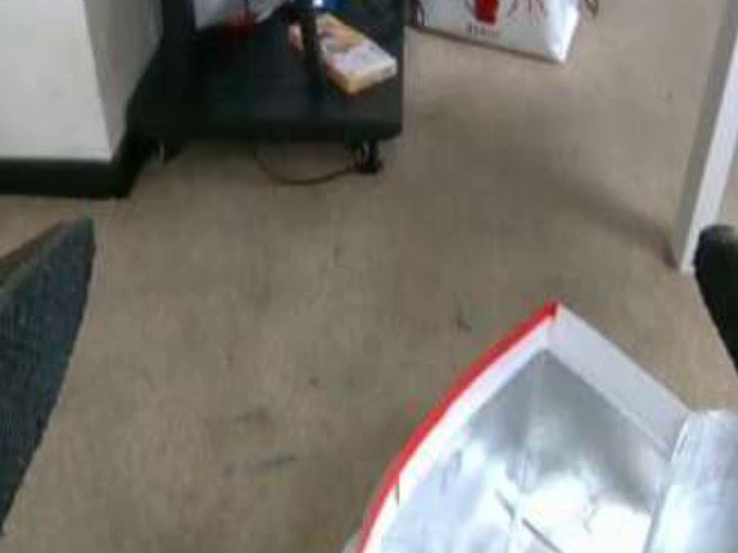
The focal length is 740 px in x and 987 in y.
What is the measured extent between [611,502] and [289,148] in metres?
0.74

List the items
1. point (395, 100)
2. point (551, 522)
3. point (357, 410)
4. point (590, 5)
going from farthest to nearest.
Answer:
1. point (590, 5)
2. point (395, 100)
3. point (357, 410)
4. point (551, 522)

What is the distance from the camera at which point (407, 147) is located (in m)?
1.13

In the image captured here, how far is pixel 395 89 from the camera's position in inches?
42.82

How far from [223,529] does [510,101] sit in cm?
75.5

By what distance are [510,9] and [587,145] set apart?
0.26 metres

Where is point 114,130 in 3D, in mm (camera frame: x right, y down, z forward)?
(-360, -155, 1014)

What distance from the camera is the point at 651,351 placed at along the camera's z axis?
2.837 ft

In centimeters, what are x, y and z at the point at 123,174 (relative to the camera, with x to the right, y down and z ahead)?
(-35.3, -11.0, 103.6)

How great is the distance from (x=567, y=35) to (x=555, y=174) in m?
0.33

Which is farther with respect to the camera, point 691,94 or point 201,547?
point 691,94

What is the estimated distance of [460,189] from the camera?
3.499 ft

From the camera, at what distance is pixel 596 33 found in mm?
1389

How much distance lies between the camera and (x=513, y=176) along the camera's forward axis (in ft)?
3.58

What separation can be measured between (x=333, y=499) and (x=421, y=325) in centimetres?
22.1

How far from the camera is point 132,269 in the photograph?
94.1 centimetres

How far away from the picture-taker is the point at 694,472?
0.41 meters

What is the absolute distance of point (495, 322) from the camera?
89.4 centimetres

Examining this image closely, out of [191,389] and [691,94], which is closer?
[191,389]

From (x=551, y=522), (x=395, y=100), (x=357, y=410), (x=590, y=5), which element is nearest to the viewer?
(x=551, y=522)

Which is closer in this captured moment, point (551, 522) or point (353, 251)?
point (551, 522)

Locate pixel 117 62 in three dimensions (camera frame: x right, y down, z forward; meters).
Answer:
(-0.360, -0.230, 1.021)

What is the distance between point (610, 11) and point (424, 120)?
51.9cm
